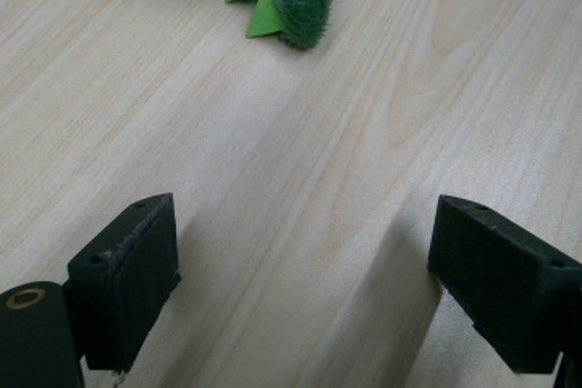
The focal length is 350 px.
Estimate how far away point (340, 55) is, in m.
0.128
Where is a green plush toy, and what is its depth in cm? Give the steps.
Pixel: (293, 20)
Edges: (249, 25), (325, 25)
Size in the image = 325 - 249 = 76 px
Actual size ~ 2.8 cm
Distance from the camera = focal length * actual size / size in the image = 350 * 2.8 / 76 = 12.9 cm
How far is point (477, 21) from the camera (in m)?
0.134
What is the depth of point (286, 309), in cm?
10.2
